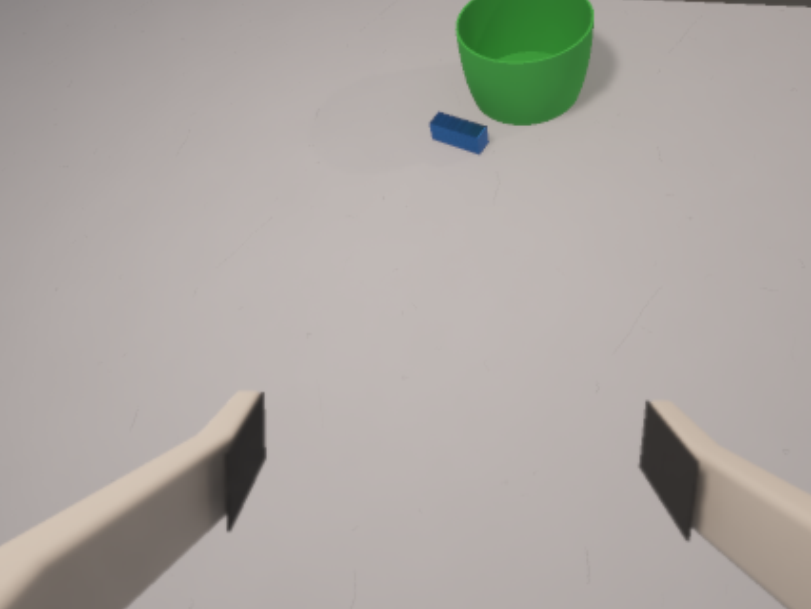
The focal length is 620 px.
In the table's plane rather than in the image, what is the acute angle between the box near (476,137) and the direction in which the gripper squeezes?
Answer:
31°
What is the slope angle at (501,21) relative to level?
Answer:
85°
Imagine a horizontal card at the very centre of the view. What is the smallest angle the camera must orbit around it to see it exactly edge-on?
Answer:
57°
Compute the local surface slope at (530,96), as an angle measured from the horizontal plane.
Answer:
85°
